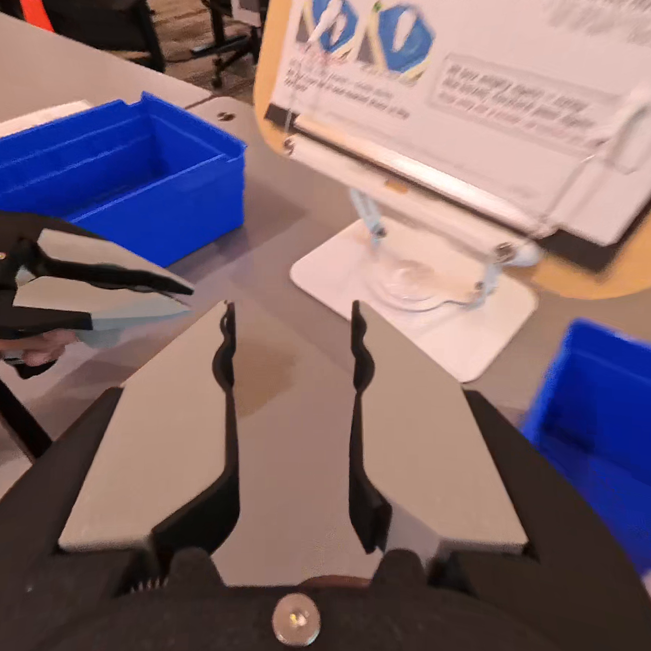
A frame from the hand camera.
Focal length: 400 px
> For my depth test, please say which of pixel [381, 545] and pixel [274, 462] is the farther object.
Pixel [274, 462].
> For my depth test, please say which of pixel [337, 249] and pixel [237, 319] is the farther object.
Pixel [337, 249].
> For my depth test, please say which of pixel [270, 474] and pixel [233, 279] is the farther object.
Pixel [233, 279].
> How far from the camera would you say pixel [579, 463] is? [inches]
Approximately 12.8 inches.
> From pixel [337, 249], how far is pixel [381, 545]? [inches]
Approximately 17.0 inches.
